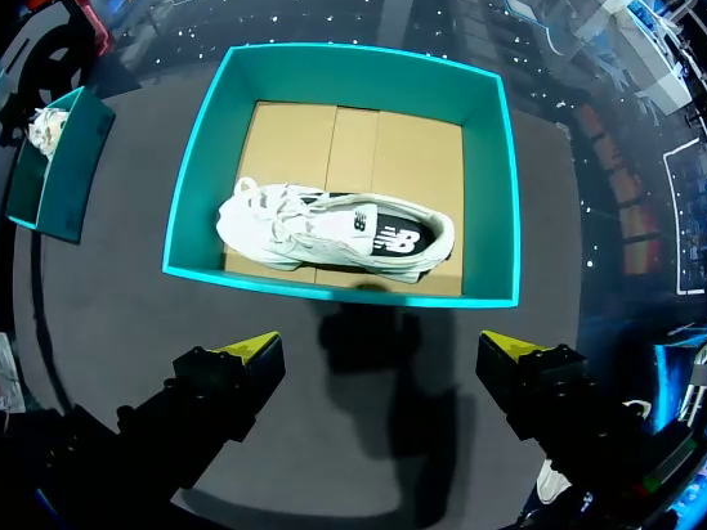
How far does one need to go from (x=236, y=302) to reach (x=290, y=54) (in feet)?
1.154

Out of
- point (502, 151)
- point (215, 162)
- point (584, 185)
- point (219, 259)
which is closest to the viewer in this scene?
point (502, 151)

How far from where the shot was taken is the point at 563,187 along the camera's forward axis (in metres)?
0.400

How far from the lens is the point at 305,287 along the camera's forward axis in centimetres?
24.6

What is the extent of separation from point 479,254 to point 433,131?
21.4cm

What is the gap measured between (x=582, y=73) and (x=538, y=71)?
235 mm

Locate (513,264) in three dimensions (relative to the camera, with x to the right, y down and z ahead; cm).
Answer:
(16.4, 0.2, 24.9)

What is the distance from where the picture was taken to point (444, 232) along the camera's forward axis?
0.259m

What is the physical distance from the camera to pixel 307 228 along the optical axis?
282 millimetres

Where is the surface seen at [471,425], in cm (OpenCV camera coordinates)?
(18.9, 27.6, 37.1)

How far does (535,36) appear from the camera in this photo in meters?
0.426

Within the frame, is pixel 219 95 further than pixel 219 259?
No

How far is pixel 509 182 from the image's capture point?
0.257 m

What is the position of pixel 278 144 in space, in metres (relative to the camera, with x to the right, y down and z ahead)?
(-0.119, -0.182, 0.381)

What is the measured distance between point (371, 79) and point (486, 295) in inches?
12.83

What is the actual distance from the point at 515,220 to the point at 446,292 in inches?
6.19

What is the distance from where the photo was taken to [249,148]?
0.380 m

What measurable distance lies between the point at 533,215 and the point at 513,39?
0.493 m

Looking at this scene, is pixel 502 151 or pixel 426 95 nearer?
pixel 502 151

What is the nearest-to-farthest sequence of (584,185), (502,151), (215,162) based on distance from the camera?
1. (502,151)
2. (215,162)
3. (584,185)

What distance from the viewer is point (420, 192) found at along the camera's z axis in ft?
1.260

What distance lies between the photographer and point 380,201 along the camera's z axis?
29.3 centimetres

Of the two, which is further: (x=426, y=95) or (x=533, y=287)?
(x=533, y=287)
